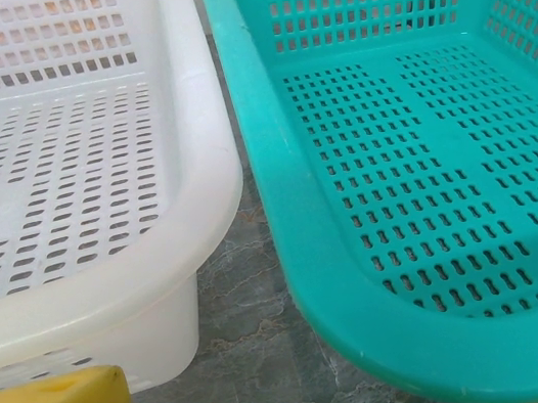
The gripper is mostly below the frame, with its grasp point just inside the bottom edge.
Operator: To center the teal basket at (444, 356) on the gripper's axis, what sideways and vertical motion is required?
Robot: Right 18 mm, up 29 mm
